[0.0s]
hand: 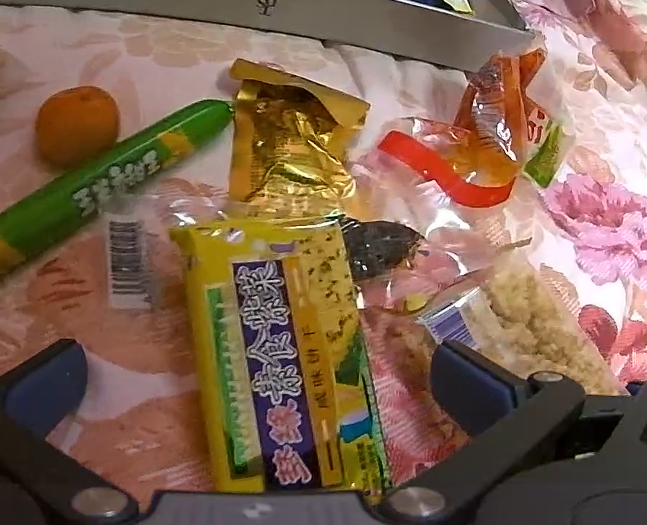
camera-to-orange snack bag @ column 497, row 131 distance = 9.4 in
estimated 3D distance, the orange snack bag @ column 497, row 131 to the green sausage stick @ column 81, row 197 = 7.2 in
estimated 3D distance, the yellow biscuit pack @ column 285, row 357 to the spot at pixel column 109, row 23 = 7.5 in
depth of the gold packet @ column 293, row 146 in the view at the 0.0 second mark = 8.5 in
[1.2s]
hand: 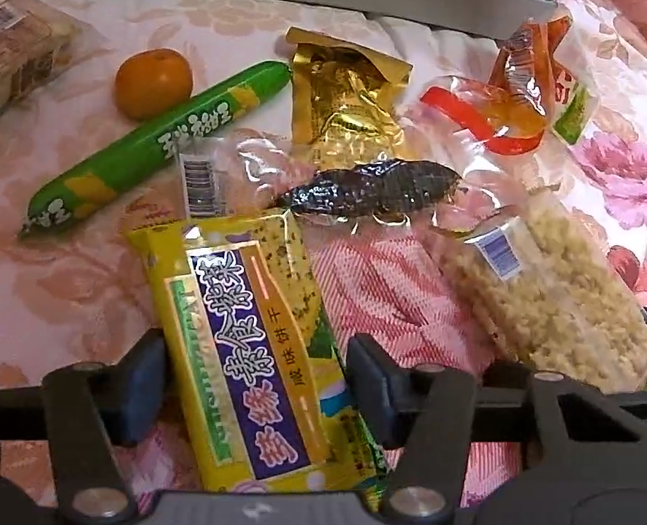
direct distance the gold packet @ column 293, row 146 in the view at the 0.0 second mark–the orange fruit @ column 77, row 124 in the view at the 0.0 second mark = 3.4 in
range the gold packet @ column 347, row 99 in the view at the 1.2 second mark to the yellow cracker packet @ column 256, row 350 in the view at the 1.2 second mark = 5.4 in
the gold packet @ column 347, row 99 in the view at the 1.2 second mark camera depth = 9.4 in
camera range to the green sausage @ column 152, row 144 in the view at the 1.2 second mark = 7.5 in
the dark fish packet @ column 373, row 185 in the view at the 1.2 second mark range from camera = 8.4 in
